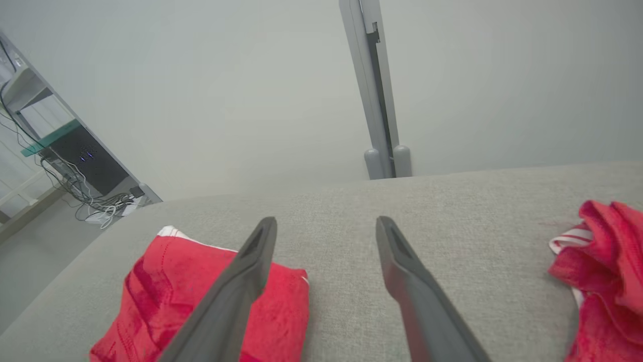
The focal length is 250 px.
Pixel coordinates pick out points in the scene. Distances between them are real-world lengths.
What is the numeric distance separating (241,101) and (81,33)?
465mm

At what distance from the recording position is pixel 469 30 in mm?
419

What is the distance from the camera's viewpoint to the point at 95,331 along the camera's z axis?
277 mm

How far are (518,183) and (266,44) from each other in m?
0.53

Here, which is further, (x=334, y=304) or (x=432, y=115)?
(x=432, y=115)

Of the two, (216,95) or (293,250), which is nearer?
(293,250)

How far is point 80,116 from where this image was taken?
2.789ft

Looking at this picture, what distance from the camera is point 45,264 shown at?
4.474ft

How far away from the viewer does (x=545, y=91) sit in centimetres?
44.5

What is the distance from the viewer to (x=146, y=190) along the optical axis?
1041 mm

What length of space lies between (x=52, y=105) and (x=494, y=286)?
286.1cm

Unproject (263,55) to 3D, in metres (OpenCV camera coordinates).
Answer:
(-0.127, -0.323, 0.546)

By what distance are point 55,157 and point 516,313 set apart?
2180 mm

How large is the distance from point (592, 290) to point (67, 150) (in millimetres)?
2172

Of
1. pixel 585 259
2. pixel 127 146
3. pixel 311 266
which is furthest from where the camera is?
pixel 127 146

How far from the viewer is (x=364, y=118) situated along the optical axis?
0.59 m

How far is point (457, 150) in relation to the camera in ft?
1.89

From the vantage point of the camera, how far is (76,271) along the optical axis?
1.365ft

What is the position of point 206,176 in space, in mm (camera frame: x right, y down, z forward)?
(-414, -89, 897)

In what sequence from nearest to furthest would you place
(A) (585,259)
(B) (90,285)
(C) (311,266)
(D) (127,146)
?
(A) (585,259) → (C) (311,266) → (B) (90,285) → (D) (127,146)

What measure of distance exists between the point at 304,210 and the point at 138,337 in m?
0.21

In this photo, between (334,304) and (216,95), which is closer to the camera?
(334,304)

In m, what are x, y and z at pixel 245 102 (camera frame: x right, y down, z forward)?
(-0.196, -0.254, 0.641)
